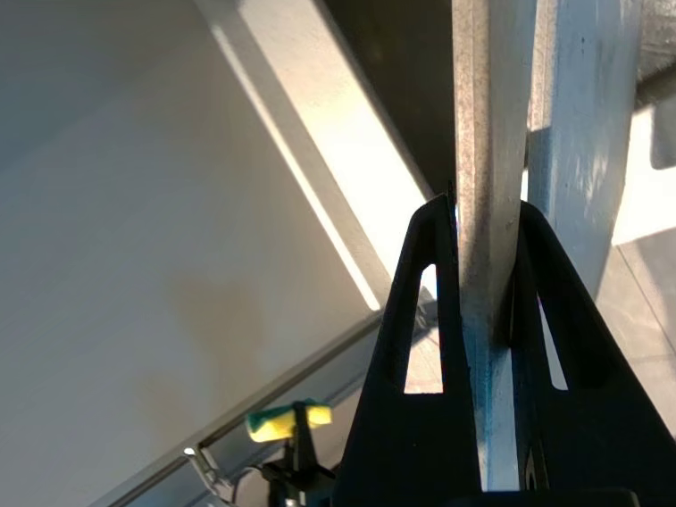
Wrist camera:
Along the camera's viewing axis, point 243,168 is 31.4 inches out.
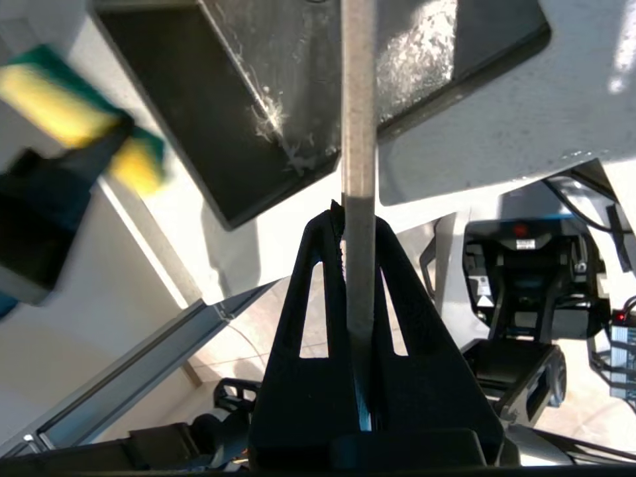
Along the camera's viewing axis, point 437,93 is 24.0 inches out.
